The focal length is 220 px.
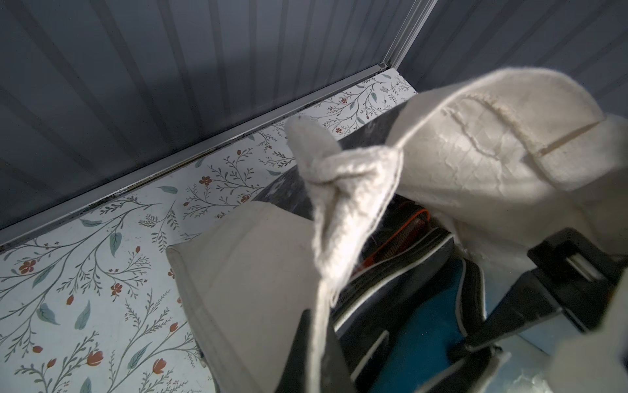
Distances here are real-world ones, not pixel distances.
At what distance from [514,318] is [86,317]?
1.472ft

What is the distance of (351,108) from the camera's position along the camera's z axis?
54.8 centimetres

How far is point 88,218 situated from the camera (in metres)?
0.325

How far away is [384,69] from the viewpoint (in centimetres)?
65.8

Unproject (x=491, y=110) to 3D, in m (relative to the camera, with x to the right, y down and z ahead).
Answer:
(0.103, -0.046, 0.127)

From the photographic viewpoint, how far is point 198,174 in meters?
0.390

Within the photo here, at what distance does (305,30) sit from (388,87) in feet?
1.055

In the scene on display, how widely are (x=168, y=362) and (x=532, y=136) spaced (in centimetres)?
42.8

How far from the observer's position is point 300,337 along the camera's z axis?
0.255 feet

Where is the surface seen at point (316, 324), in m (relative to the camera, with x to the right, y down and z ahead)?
(0.001, 0.043, 0.078)

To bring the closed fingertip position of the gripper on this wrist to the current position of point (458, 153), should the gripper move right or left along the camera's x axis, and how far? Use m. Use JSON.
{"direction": "right", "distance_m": 0.103}

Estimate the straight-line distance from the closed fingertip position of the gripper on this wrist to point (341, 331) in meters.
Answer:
0.056

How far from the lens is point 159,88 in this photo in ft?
0.982

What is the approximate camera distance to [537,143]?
13.6 cm

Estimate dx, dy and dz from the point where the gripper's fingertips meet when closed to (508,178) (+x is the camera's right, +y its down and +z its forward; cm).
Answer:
(14.6, -6.3, 7.0)

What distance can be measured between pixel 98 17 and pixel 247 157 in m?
0.247

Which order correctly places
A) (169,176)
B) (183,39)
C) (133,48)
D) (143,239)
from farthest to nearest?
(169,176), (143,239), (183,39), (133,48)

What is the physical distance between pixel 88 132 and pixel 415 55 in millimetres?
752

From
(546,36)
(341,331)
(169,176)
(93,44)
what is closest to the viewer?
(341,331)

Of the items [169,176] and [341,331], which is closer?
[341,331]

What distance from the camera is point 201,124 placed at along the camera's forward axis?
39.5 cm

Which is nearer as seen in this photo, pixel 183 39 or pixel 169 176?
pixel 183 39

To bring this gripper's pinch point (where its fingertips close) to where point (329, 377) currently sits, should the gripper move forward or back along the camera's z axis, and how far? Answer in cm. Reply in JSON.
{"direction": "back", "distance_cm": 3.4}

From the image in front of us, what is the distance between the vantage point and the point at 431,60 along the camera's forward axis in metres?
0.615

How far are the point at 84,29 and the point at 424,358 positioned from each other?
0.401 metres

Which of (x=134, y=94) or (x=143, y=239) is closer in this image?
(x=134, y=94)

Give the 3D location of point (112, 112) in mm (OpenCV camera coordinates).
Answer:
(-262, -101, 285)
